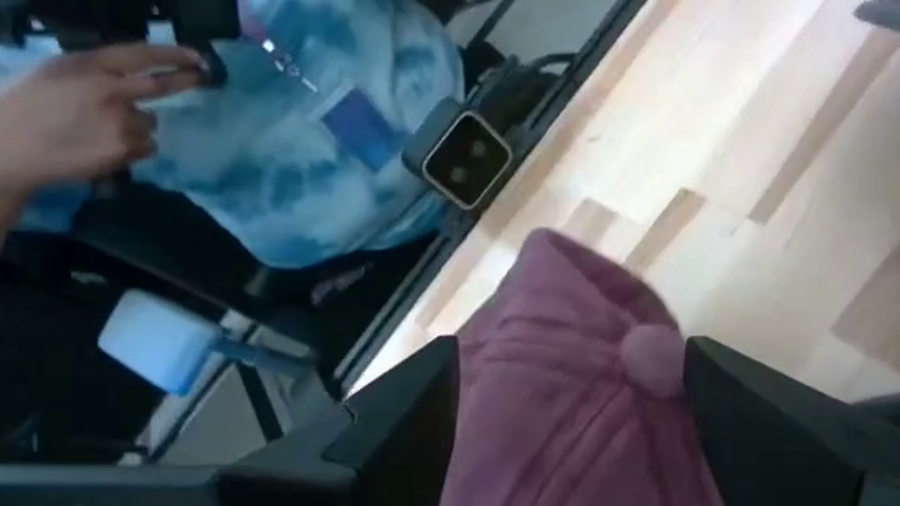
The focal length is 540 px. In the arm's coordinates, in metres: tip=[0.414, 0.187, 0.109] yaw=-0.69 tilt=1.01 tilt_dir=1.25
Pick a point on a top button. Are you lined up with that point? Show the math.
Top button: at (648, 356)
Going straight down, the gripper lands at: (583, 361)
Offset right in the picture ~ 0.013 m
Offset up in the picture ~ 0.000 m
Picture right, in the arm's axes = (cos(yaw), sin(yaw)) = (cos(-0.69), sin(-0.69)) = (0.771, -0.637)
Picture up, in the arm's axes = (-sin(yaw), cos(yaw)) = (0.637, 0.771)
Move = offset right * picture right + offset up * picture up = 0.013 * (0.771, -0.637) + 0.000 * (0.637, 0.771) = (0.010, -0.008) m
Target = tip + move = (0.414, 0.187) + (0.010, -0.008) = (0.424, 0.179) m
Length of the move = sqrt(0.010**2 + (-0.008)**2) = 0.013 m
Lined up (within 0.02 m)? 0.013 < 0.02, so yes
